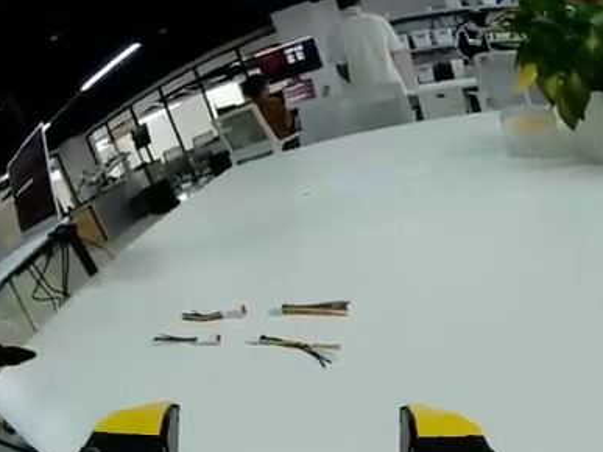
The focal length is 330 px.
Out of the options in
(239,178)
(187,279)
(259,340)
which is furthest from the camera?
(239,178)

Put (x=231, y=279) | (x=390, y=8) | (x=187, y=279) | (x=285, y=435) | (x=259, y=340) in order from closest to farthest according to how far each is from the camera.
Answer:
1. (x=285, y=435)
2. (x=259, y=340)
3. (x=231, y=279)
4. (x=187, y=279)
5. (x=390, y=8)

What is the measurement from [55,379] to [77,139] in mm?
6675

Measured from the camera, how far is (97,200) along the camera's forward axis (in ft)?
13.947

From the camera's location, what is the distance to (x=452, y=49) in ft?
15.311

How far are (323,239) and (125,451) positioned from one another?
401mm

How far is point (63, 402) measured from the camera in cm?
27.2

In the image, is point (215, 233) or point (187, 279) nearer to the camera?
point (187, 279)

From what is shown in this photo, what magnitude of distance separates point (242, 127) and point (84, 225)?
10.625ft

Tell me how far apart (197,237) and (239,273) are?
0.250m

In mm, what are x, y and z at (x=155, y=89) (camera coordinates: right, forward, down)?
(-2664, 5371, -2637)

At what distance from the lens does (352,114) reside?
1354mm

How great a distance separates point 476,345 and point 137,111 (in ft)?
21.662

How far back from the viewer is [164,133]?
561.7 cm

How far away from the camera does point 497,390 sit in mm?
167

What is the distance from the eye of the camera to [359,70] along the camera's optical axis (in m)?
2.497

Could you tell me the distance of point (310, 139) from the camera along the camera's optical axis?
4.728 ft

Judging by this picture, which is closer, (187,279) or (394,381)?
(394,381)

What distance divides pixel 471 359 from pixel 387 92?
1.307m

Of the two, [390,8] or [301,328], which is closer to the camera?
[301,328]

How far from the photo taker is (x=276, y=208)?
25.55 inches

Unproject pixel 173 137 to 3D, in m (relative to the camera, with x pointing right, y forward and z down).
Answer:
(-2.315, 5.621, -1.679)

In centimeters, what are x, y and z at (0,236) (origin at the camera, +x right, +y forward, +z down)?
(-496.1, 377.1, -3.1)
